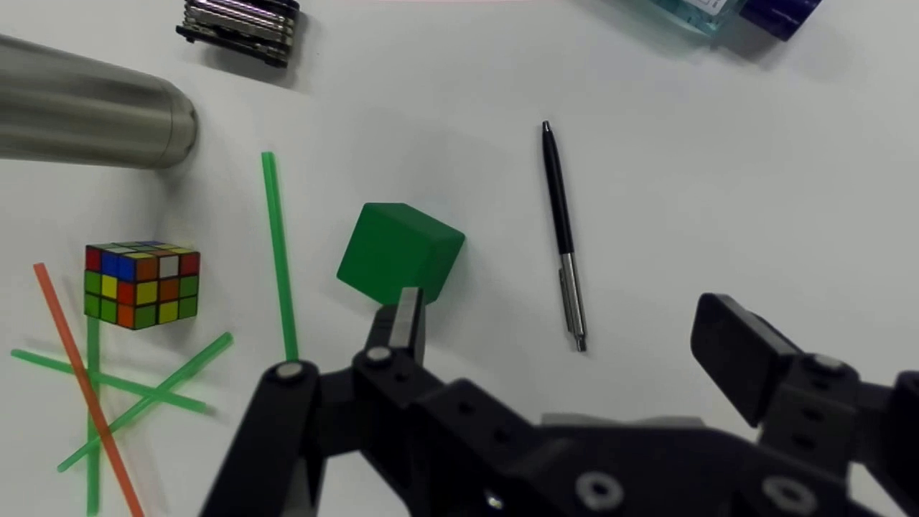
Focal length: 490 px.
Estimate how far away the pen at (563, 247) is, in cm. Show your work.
Physical size ~ 13.6 cm
Opposite edges: (544, 122), (580, 351)
Size in the image = sqrt((580 - 544)**2 + (351 - 122)**2) = 232 px
Distance from the camera = focal length * physical size / size in the image = 490 * 13.6 / 232 = 28.7 cm
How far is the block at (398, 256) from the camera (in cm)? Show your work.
Physical size ~ 6.4 cm
Opposite edges: (352, 234), (446, 279)
Size in the image = sqrt((446 - 352)**2 + (279 - 234)**2) = 104 px
Distance from the camera = focal length * physical size / size in the image = 490 * 6.4 / 104 = 30.2 cm
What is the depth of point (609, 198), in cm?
28.1
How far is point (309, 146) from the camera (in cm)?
34.6
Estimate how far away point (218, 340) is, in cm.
39.2
